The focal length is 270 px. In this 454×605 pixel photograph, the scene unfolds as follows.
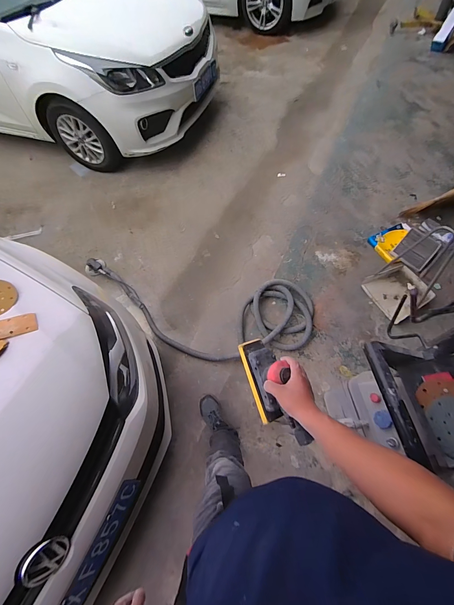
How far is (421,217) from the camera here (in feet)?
6.438

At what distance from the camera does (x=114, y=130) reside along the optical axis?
2296 mm

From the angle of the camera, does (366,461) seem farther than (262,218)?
No

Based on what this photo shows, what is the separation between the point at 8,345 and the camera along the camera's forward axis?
894 mm

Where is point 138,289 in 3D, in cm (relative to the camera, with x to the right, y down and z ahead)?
(-65.6, -9.5, 204.3)

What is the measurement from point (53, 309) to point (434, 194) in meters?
2.697

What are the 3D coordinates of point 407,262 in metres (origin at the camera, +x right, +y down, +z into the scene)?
(1.114, -0.247, 1.697)

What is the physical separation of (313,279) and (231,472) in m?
1.296

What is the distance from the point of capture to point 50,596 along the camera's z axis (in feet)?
2.622

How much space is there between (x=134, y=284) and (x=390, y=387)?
5.984ft

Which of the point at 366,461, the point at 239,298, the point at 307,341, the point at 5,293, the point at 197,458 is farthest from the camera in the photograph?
the point at 239,298

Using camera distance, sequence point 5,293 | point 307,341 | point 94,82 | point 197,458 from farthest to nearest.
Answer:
point 94,82, point 307,341, point 197,458, point 5,293

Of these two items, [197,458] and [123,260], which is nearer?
[197,458]

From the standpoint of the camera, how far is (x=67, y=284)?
43.30 inches

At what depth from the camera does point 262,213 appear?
2.215 metres

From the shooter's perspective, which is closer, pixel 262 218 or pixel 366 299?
pixel 366 299

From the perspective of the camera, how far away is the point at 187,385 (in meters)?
1.561

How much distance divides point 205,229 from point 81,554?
6.633 ft

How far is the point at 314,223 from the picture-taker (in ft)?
6.632

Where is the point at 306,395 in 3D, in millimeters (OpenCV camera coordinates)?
(157, 183, 539)

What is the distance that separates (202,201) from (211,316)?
1263mm

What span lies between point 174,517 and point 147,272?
1534 millimetres

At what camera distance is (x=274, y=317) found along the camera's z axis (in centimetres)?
169.3
